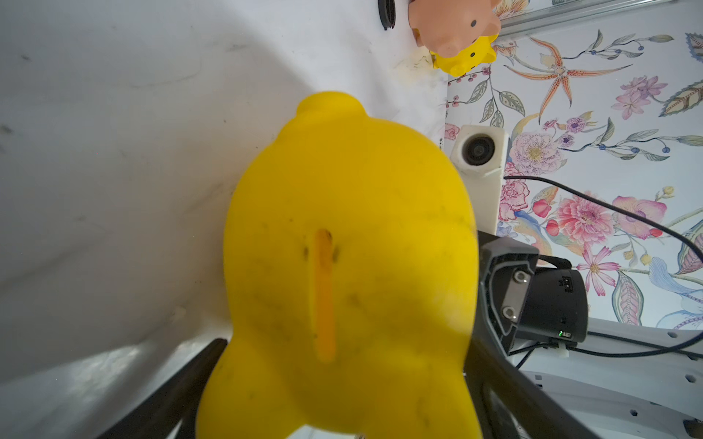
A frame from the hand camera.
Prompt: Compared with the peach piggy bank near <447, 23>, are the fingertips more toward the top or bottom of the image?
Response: bottom

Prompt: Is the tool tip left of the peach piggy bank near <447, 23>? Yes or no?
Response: yes

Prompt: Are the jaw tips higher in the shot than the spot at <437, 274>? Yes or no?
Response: no

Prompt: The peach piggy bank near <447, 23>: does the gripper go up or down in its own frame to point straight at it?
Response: up

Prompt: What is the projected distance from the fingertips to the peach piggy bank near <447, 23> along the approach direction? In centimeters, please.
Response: approx. 31.0 centimeters

